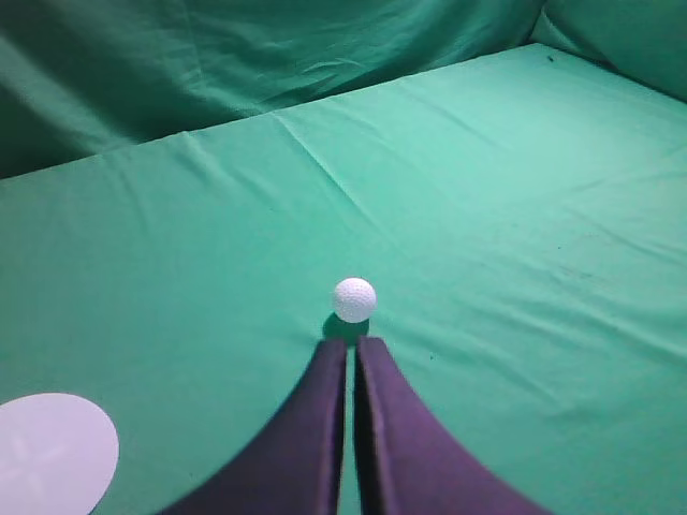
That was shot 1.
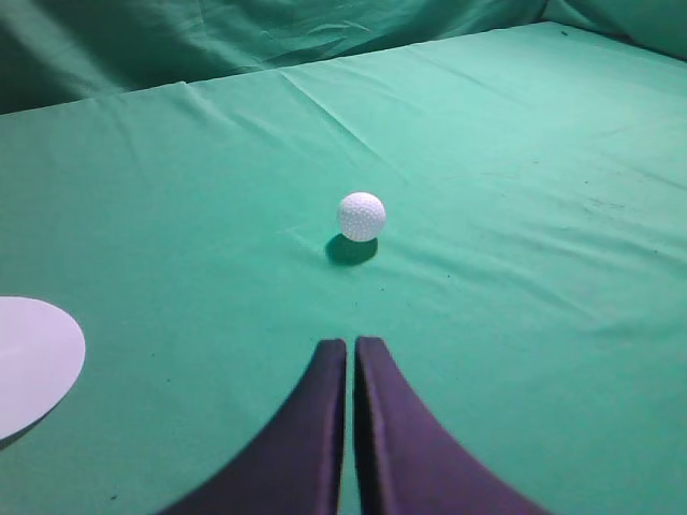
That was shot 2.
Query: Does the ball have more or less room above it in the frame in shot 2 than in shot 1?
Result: less
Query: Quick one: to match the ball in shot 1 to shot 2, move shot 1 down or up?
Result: up
